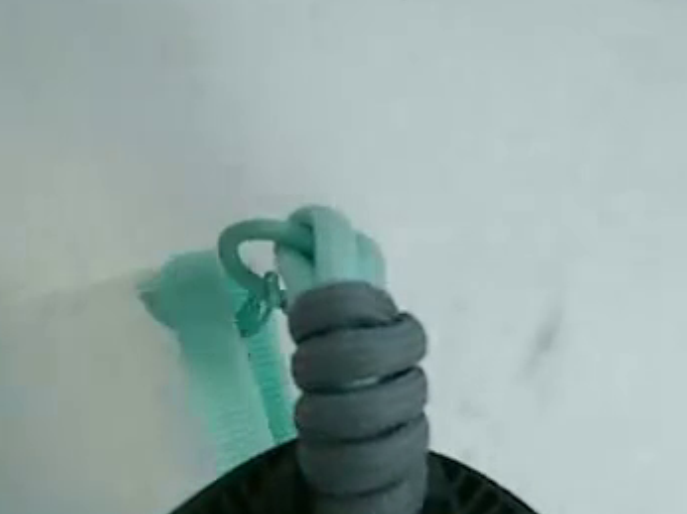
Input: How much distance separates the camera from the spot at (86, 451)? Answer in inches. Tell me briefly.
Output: In this image, the depth of the spot at (86, 451) is roughly 9.3 inches.
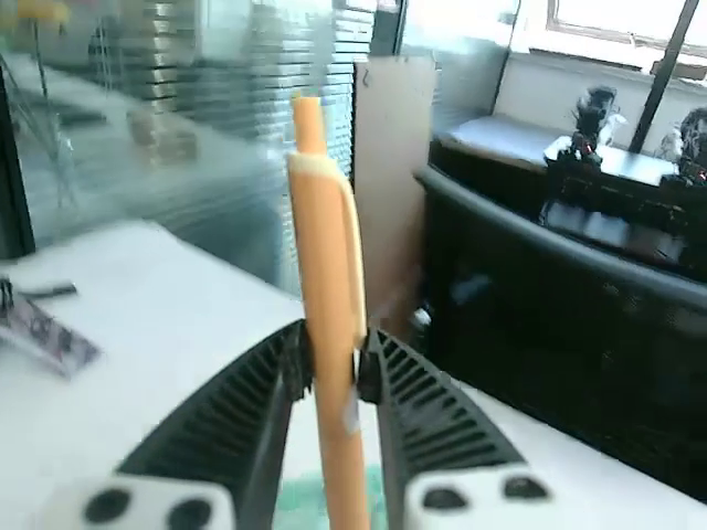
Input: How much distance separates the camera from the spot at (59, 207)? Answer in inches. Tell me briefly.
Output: In this image, the depth of the spot at (59, 207) is roughly 27.8 inches.
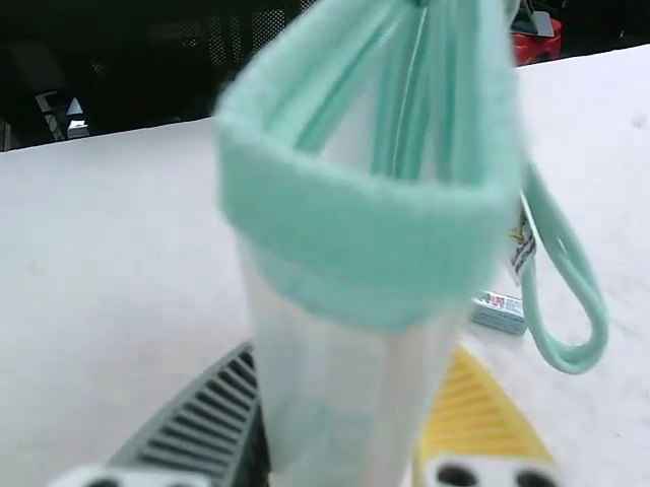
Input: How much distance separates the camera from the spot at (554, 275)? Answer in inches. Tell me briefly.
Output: In this image, the depth of the spot at (554, 275) is roughly 12.6 inches.
